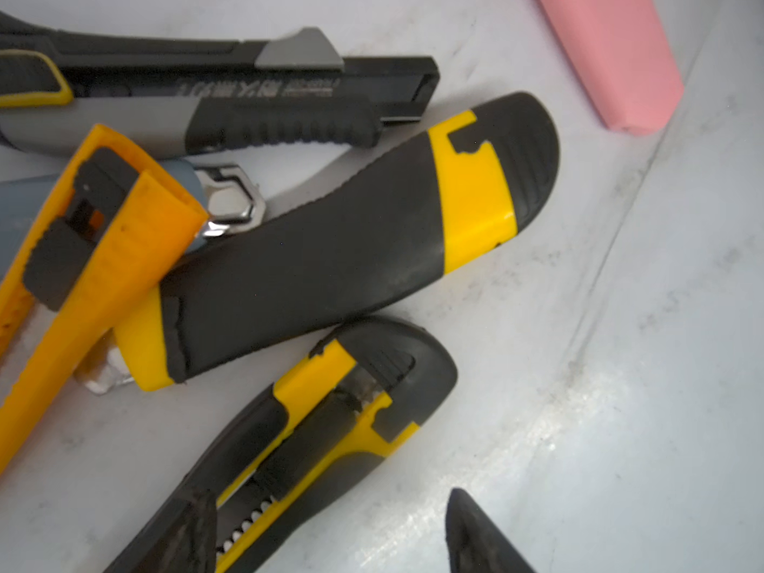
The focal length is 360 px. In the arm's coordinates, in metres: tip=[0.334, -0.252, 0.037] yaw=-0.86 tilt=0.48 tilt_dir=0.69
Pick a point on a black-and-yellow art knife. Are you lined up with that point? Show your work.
Black-and-yellow art knife: pixel (325, 432)
Spot straight below the gripper: (332, 486)
Offset right in the picture ≈ -0.001 m
Offset up in the picture ≈ 0.016 m
Picture right, in the arm's axes = (cos(yaw), sin(yaw)) = (cos(-0.86), sin(-0.86)) = (0.652, -0.758)
Picture up, in the arm's axes = (-sin(yaw), cos(yaw)) = (0.758, 0.652)
Move = offset right * picture right + offset up * picture up = -0.001 * (0.652, -0.758) + 0.016 * (0.758, 0.652) = (0.011, 0.011) m
New position = tip + move = (0.334, -0.252) + (0.011, 0.011) = (0.345, -0.241) m
Distance to move = sqrt(0.011^2 + 0.011^2) = 0.016 m
Lined up (within 0.02 m)? 0.016 < 0.02, so yes
